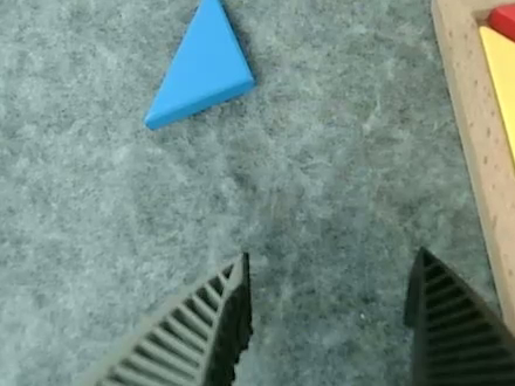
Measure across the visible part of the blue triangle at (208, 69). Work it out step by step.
Real size ≈ 2.4 cm
Edge pixels: (174, 54), (249, 89)
Apparent size = √((249 - 174)² + (89 - 54)²) = 83 px
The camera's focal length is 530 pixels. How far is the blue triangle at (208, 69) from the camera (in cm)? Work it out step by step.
Depth = focal length · real size / apparent size = 530 · 2.4 / 83 = 15.3 cm
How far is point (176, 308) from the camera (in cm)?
10.6
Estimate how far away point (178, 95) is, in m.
0.151
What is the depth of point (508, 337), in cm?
9.6
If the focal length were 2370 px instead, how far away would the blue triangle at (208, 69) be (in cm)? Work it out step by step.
Depth = focal length · real size / apparent size = 2370 · 2.4 / 83 = 68.5 cm
